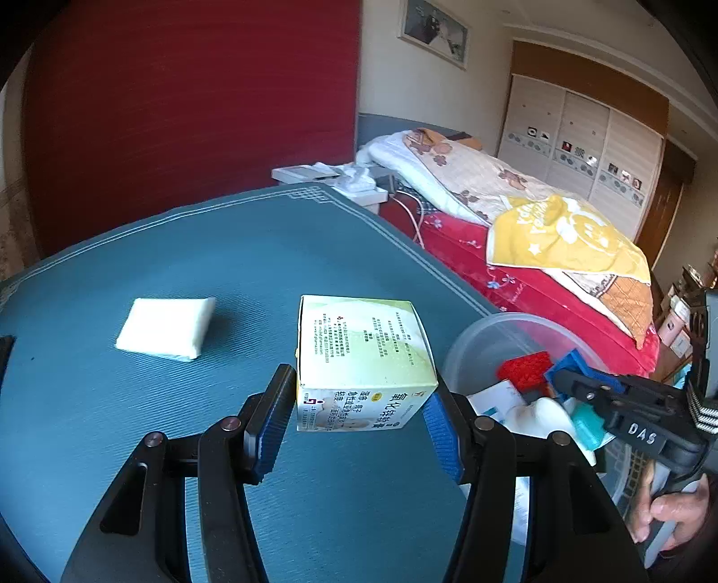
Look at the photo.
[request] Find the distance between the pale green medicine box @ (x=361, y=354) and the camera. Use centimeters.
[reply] ~9.6 centimeters
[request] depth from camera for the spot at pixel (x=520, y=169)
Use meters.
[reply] ~2.992 meters
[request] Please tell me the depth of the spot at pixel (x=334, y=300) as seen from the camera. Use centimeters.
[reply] ~11.3 centimeters
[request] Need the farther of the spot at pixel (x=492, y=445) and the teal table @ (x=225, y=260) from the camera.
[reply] the teal table @ (x=225, y=260)
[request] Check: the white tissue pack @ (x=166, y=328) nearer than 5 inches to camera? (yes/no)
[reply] no
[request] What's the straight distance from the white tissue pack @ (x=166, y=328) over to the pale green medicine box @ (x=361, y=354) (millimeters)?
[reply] ~157 millimeters
